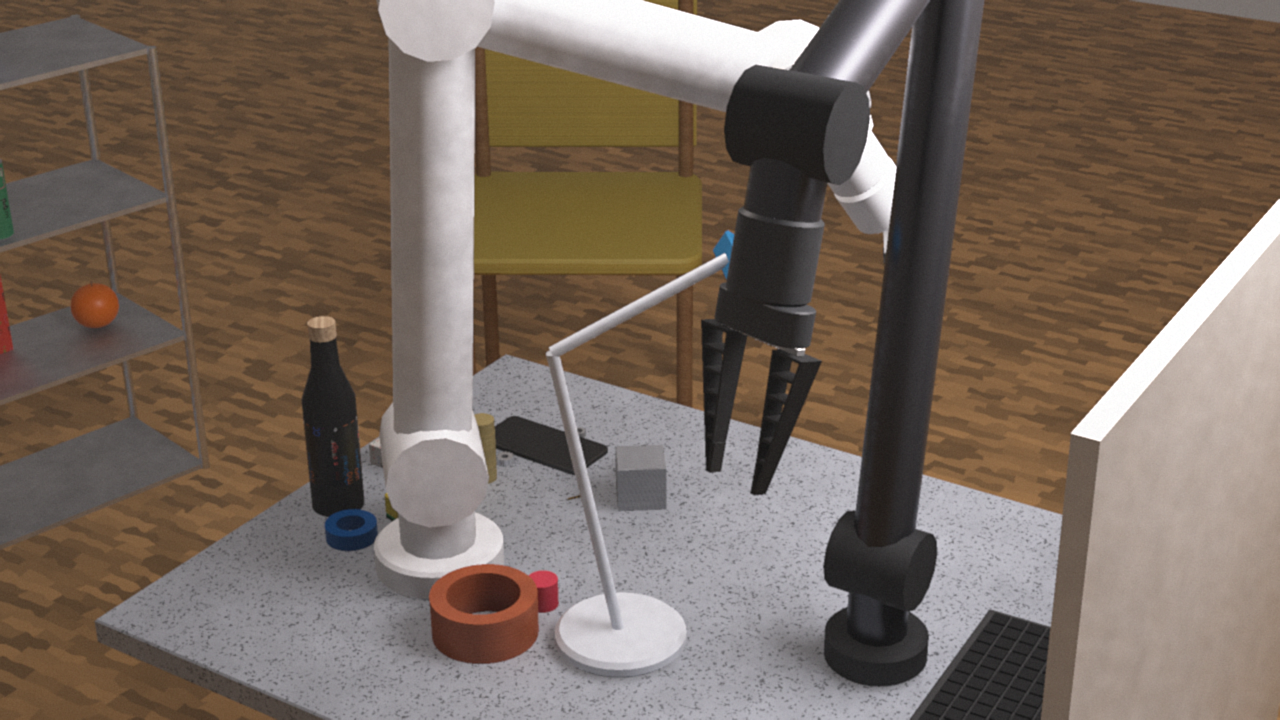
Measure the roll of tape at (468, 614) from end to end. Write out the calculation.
Real size ~ 10.8 cm
Edges: (430, 616), (537, 611)
Size in the image = sqrt((537 - 430)**2 + (616 - 611)**2) = 107 px
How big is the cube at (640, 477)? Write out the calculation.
Real size ~ 7.3 cm
Edges: (639, 445), (642, 509)
Size in the image = sqrt((642 - 639)**2 + (509 - 445)**2) = 64 px
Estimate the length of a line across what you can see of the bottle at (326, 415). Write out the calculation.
Real size ~ 5.9 cm
Edges: (303, 418), (356, 413)
Size in the image = sqrt((356 - 303)**2 + (418 - 413)**2) = 53 px
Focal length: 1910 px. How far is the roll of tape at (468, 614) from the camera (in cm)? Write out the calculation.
Distance = focal length * real size / size in the image = 1910 * 10.8 / 107 = 192.8 cm
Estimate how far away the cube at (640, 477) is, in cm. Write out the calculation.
Distance = focal length * real size / size in the image = 1910 * 7.3 / 64 = 217.9 cm
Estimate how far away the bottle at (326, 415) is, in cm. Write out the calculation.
Distance = focal length * real size / size in the image = 1910 * 5.9 / 53 = 212.6 cm
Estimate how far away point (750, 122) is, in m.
1.44
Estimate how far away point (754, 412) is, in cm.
371.2
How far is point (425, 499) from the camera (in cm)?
196.7
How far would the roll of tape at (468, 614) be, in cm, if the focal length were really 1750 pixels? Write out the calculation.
Distance = focal length * real size / size in the image = 1750 * 10.8 / 107 = 176.6 cm
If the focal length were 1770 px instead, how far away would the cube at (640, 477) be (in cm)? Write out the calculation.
Distance = focal length * real size / size in the image = 1770 * 7.3 / 64 = 201.9 cm
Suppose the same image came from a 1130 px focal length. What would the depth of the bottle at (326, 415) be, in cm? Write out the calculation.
Distance = focal length * real size / size in the image = 1130 * 5.9 / 53 = 125.8 cm
